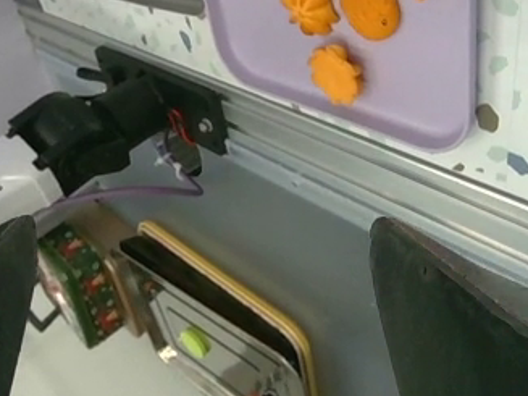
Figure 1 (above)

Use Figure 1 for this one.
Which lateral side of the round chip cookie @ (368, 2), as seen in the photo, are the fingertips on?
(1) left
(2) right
1
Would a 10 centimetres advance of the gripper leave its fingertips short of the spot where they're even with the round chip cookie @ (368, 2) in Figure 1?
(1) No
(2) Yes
2
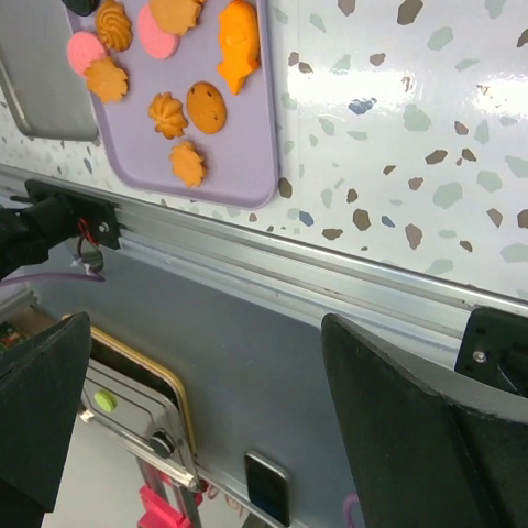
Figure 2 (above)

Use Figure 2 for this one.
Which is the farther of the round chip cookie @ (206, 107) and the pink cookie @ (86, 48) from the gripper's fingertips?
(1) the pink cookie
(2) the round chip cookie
1
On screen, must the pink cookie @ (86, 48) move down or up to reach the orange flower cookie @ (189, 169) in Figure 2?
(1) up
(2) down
2
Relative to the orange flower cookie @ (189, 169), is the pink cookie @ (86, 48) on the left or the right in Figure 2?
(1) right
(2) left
2
